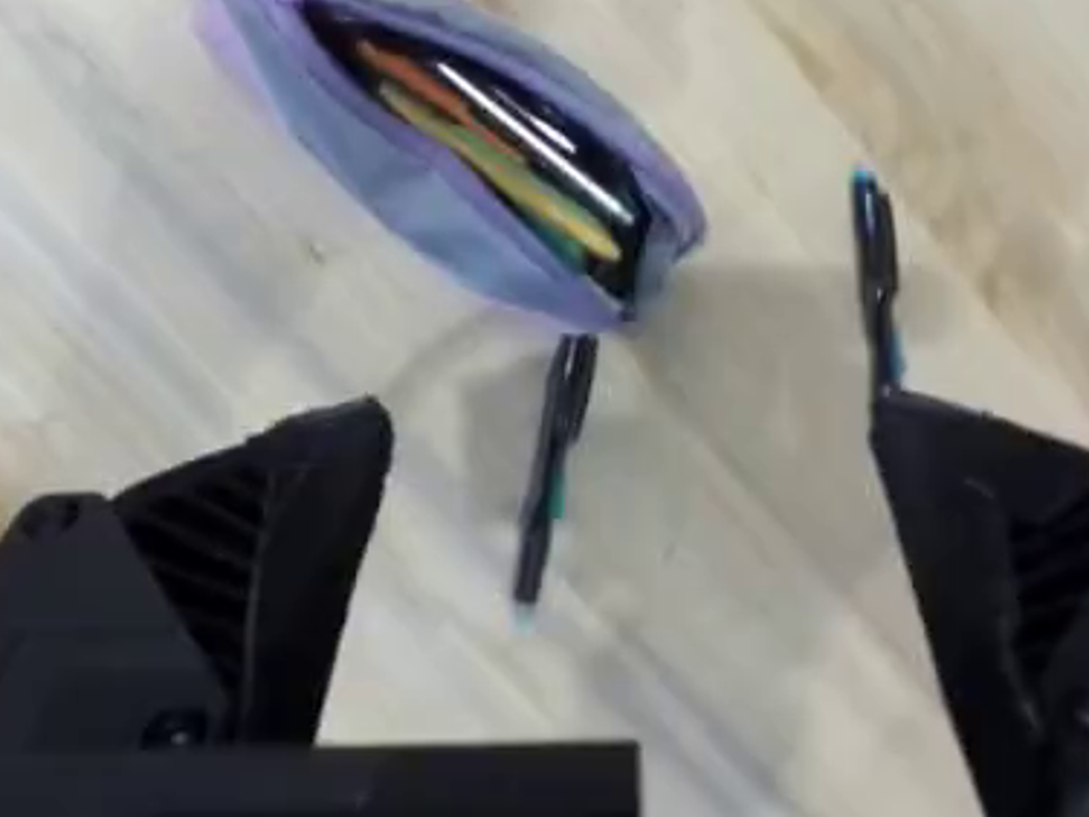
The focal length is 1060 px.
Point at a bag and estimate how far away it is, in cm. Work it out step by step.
Location: (563, 241)
Opposite edges: (352, 193), (498, 20)
Span in the image = √((498 - 352)² + (193 - 20)²) = 226 px
True span ≈ 7.9 cm
Distance = focal length · true span / span in the image = 1060 · 7.9 / 226 = 37.1 cm
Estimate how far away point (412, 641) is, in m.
0.477
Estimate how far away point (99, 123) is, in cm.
44.3
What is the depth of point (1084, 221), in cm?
47.1
